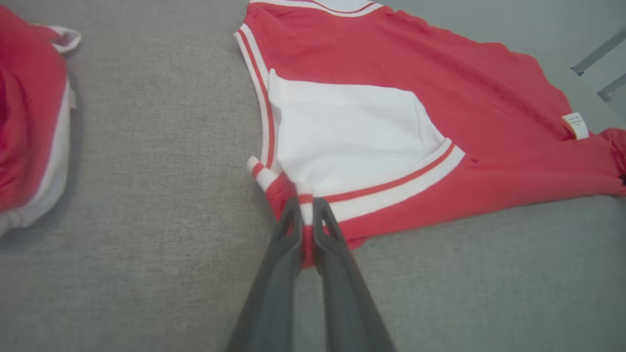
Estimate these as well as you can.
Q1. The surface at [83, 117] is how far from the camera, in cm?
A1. 13.0cm

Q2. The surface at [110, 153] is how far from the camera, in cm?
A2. 12.6cm

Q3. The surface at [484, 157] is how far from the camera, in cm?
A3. 19.2cm

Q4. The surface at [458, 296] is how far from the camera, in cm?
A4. 15.8cm

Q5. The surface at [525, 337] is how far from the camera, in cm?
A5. 16.4cm

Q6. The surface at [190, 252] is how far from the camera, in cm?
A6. 12.0cm

